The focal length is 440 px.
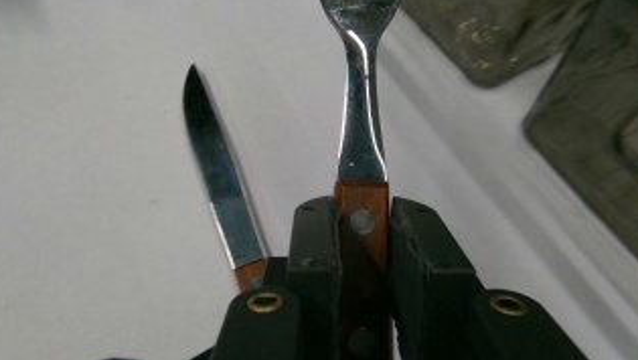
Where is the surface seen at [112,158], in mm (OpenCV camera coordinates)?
(-92, -9, 195)

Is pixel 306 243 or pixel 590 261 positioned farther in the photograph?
pixel 590 261

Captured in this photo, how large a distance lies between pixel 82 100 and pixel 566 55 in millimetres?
209

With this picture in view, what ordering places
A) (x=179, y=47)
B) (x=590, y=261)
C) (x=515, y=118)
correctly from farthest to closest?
(x=179, y=47)
(x=515, y=118)
(x=590, y=261)

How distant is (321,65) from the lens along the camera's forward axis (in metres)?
0.22

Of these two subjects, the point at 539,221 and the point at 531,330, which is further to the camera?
the point at 539,221

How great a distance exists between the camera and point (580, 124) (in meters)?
0.16

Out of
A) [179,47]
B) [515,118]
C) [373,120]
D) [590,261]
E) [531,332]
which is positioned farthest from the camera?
[179,47]

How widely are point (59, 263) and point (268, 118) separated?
0.10m

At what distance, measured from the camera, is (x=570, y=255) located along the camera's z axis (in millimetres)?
165

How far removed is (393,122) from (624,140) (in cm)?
8.7

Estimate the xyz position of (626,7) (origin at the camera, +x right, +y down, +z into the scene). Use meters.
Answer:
(0.087, -0.049, 0.127)

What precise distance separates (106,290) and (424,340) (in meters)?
0.14

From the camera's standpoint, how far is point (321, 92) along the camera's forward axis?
209mm

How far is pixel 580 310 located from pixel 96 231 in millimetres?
187

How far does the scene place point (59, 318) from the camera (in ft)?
0.53

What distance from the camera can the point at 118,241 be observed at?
0.573ft

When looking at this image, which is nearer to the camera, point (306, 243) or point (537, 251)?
point (306, 243)

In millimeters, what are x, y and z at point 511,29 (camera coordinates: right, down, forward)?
(77, -60, 177)

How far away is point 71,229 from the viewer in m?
0.18

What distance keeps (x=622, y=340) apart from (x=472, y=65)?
0.12 m

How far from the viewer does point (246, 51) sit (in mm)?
224

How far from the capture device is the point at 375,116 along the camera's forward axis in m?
0.09
